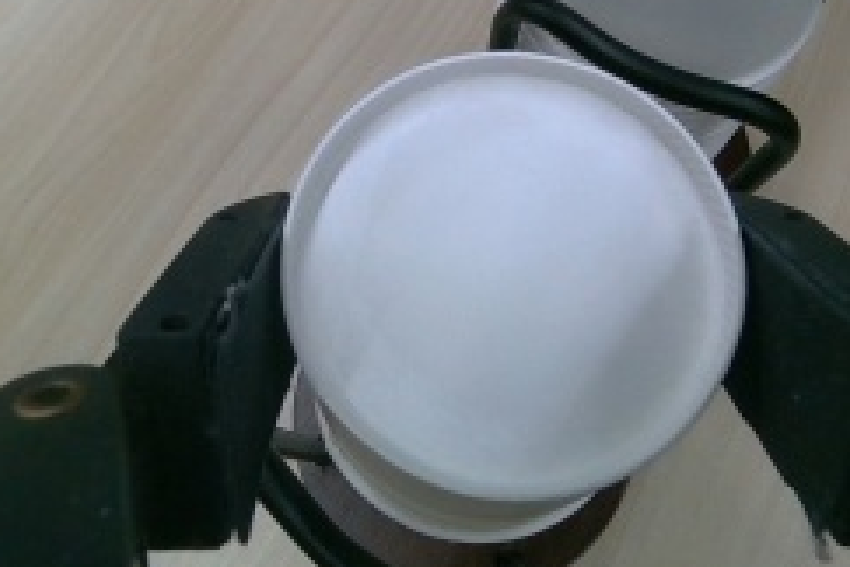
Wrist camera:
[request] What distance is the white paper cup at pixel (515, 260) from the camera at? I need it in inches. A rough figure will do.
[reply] 3
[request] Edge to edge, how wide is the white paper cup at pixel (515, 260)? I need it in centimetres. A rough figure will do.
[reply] 5
